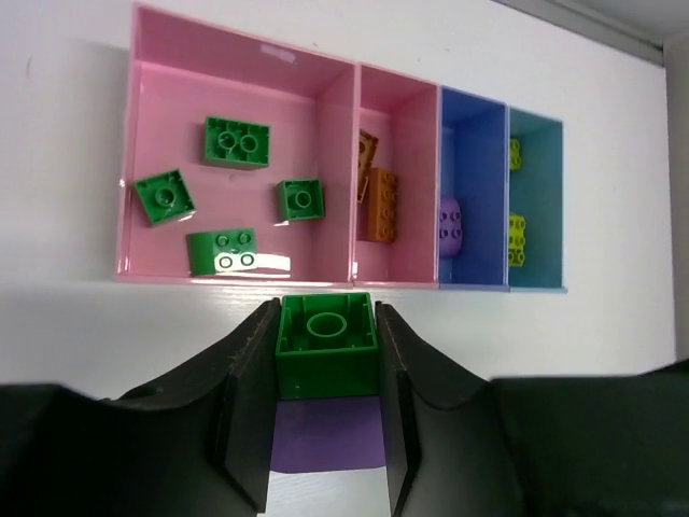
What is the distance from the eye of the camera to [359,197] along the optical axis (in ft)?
1.229

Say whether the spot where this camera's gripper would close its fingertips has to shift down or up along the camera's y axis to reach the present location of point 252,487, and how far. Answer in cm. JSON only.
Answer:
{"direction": "down", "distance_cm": 3.4}

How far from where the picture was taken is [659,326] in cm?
57.9

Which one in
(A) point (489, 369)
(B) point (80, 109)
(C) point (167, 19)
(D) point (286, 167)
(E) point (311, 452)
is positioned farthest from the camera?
(A) point (489, 369)

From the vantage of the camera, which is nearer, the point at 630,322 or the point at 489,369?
the point at 489,369

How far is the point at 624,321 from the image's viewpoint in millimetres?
547

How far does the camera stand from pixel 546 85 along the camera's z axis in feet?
1.655

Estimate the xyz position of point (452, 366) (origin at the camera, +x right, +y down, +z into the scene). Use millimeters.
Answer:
(22, 23, 88)

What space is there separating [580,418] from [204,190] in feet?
1.072

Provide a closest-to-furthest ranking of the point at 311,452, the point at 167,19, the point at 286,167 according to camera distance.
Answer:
1. the point at 311,452
2. the point at 167,19
3. the point at 286,167

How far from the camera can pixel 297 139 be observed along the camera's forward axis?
1.178 feet

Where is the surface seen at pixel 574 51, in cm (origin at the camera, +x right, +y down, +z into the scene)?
(28.7, -26.4, 53.1)

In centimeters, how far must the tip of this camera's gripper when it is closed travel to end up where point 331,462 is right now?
5.4

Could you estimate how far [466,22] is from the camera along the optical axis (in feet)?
1.492

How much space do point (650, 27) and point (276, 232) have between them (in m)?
0.638

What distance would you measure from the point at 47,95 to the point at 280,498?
0.346 m

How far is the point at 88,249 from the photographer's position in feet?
0.958

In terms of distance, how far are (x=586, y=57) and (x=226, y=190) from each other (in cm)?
50.0

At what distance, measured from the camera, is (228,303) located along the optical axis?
1.086 ft

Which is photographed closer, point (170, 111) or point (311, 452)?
point (311, 452)

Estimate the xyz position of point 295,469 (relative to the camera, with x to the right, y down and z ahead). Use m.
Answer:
(-0.019, 0.076, 0.151)

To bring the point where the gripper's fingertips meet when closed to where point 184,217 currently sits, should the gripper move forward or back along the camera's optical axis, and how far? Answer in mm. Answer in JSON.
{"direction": "forward", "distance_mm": 167}

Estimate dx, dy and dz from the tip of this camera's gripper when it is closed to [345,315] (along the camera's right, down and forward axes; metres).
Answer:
(0.005, 0.001, -0.002)

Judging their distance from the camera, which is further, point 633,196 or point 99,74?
point 633,196

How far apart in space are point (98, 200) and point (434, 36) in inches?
13.96

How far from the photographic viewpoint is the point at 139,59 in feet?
0.914

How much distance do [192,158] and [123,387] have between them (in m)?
0.174
